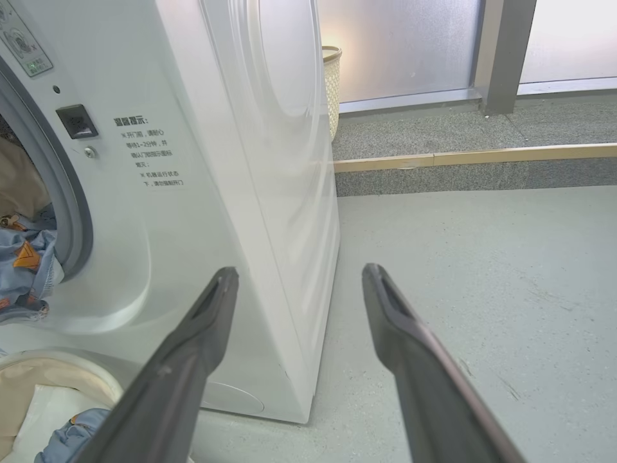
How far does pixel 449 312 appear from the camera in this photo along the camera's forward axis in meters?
0.61

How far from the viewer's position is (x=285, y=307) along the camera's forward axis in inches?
13.73

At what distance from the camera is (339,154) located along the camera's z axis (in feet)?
3.06

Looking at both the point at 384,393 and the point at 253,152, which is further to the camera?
the point at 384,393

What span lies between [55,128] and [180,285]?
15.3 centimetres

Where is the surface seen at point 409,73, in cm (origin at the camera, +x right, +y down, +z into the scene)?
(33.5, -52.8, 106.0)

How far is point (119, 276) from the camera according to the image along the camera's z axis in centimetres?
32.4

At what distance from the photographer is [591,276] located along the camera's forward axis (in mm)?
628

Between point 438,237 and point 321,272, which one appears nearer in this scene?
point 321,272

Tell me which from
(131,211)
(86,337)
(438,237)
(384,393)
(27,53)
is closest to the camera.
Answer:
(27,53)

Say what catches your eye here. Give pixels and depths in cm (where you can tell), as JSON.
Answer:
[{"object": "raised wooden-edged step", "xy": [520, 154], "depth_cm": 81.2}, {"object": "wicker bin", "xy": [333, 84]}]

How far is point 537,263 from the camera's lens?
67.2 cm

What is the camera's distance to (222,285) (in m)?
0.09

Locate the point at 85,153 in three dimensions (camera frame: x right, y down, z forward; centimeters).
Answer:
(-16.3, -5.7, 22.3)

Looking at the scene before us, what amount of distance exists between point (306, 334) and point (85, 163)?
332mm

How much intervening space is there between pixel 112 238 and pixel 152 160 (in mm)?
130

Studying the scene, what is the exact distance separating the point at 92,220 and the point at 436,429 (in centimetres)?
31.1

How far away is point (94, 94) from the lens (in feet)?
0.58
